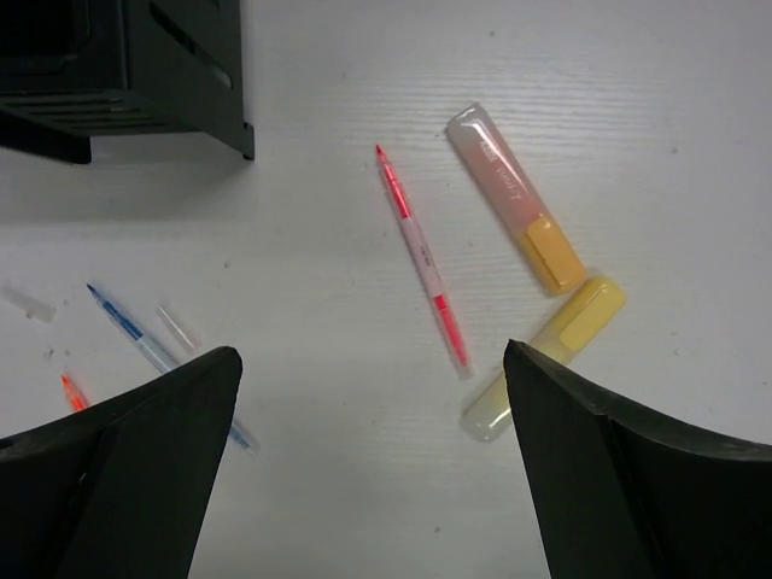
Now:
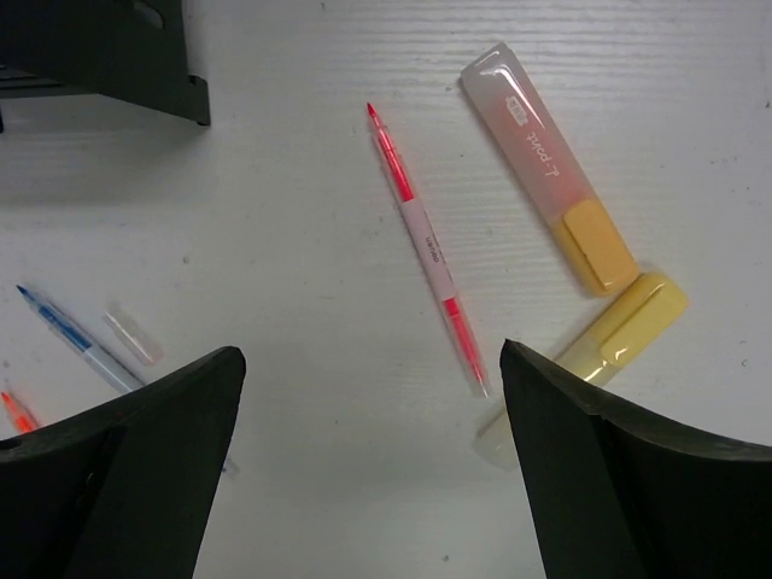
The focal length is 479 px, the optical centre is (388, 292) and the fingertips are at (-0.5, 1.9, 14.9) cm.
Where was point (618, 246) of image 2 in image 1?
[569, 254]
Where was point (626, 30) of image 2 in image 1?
[567, 96]
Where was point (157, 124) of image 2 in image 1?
[211, 159]
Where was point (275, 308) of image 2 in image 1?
[296, 304]
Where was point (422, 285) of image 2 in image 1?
[417, 285]
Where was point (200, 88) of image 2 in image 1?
[249, 132]
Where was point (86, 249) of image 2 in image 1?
[146, 255]
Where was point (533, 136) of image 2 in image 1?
[501, 170]
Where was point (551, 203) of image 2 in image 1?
[517, 220]
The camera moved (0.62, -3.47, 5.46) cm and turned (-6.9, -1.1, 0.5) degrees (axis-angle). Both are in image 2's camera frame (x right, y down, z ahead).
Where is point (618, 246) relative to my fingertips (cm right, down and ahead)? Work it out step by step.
In image 1: (569, 254)
Lens distortion: small
Corrected for the turn = (569, 254) rotated by (6.9, 1.1, -0.5) degrees = (582, 193)
Shift in y = 193 - 246 = -53 px
Pixels from centre = 193 - 292 = -99 px
Depth = (focal length × move down - pixels from centre × move ahead) / shift = (479 × (-3.47) - (-99) × 5.46) / (-53) = (-1662.13 - (-540.54)) / (-53) = -1121.59 / (-53) = 21.2 cm
Right of the camera = (x - centre x) × depth / focal length = (618 - 388) × 21.2 / 479 = 10.2 cm
Down from the camera = (y - centre y) × depth / focal length = (246 - 292) × 21.2 / 479 = -2.0 cm
From the fingertips = (right, down, depth) - fingertips = (10.2, -2.0, 21.2) - (-0.5, 1.9, 14.9) = (10.7, -3.9, 6.3) cm
Would closing now pinch that exact spot? no
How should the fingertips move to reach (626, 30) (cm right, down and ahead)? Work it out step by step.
In image 1: (567, 96)
Lens distortion: small
Corrected for the turn = (567, 96) rotated by (6.9, 1.1, -0.5) degrees = (587, 21)
Shift in x = 587 - 626 = -39 px
Pixels from centre = 587 - 388 = 199 px
Depth = (focal length × move right - pixels from centre × move ahead) / shift = (479 × 0.62 - 199 × 5.46) / (-39) = (296.98 - 1086.54) / (-39) = -789.56 / (-39) = 20.2 cm
Right of the camera ≈ 10.2 cm
Down from the camera ≈ -11.2 cm
From the fingertips = (right, down, depth) - fingertips = (10.2, -11.2, 20.2) - (-0.5, 1.9, 14.9) = (10.7, -13.1, 5.3) cm
Would closing now pinch that exact spot? no
